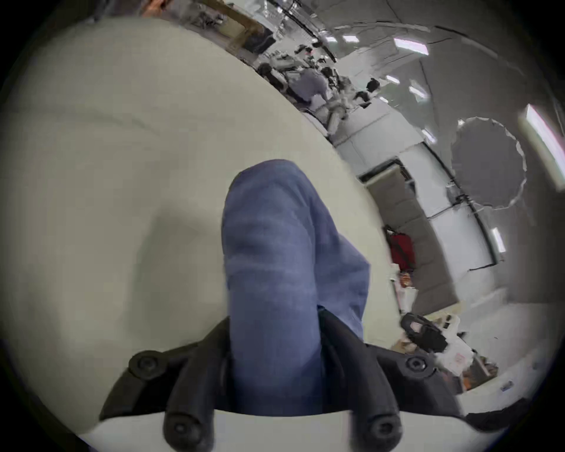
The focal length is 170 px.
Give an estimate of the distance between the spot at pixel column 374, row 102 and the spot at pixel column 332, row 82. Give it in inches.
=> approx 66.8in
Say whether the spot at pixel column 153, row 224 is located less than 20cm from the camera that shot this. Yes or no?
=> Yes
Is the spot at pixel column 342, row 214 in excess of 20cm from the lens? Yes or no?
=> Yes
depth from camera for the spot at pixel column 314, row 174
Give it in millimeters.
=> The depth is 380mm.
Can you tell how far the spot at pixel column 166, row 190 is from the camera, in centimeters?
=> Looks like 11.1cm.
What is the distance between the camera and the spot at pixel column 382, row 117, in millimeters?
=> Looks like 2530mm.
